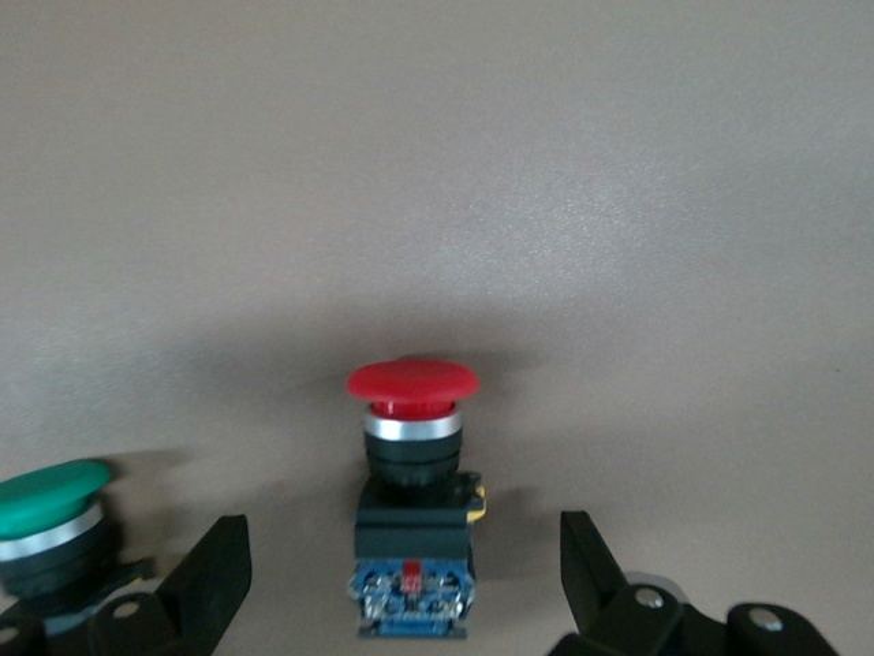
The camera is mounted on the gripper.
Tell me whether the hand should shift up or down, as the wrist camera sees it, to point at the red button near (404,390). Answer: Up
To point the jaws dead-on at the green-capped button near (41,499), how much should they move horizontally and vertically in the gripper's frame? Answer: Left: 114mm, up: 7mm
Camera-to-green-capped button near (41,499) range? Answer: 164mm
